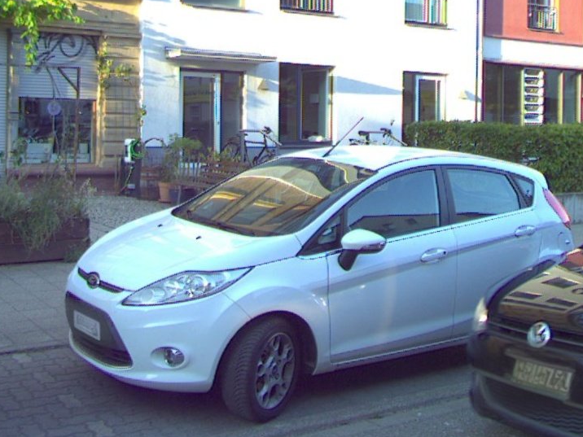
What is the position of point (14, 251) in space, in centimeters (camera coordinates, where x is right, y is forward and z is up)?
(-293, 828, -34)

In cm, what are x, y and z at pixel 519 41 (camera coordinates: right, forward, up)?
(647, 2342, 493)

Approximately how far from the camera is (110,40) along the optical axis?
15866 millimetres

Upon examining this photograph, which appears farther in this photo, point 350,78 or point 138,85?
point 350,78

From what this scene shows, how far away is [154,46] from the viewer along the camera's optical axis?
1636 centimetres

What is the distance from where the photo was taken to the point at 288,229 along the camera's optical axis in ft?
15.6

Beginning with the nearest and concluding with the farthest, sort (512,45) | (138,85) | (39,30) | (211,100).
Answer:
1. (39,30)
2. (138,85)
3. (211,100)
4. (512,45)

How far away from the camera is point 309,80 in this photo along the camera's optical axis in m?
22.2

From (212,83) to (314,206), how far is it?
13029 mm

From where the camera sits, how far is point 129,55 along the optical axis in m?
16.1

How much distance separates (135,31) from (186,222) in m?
12.0

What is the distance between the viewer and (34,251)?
8432mm

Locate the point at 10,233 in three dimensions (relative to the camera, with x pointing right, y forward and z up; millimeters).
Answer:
(-2954, 8204, -155)

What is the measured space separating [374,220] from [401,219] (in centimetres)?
59

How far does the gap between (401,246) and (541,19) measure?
20869 mm

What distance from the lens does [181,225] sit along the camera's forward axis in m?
5.06

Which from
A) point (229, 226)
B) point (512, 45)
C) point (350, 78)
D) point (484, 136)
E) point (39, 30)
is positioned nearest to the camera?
point (229, 226)

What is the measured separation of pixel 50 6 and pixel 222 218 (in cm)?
1113

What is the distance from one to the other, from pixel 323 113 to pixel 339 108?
1.31ft

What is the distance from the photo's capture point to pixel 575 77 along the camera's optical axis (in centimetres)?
2520

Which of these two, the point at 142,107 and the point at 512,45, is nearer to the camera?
the point at 142,107

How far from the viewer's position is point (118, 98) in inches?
635

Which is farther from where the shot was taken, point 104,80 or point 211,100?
point 211,100
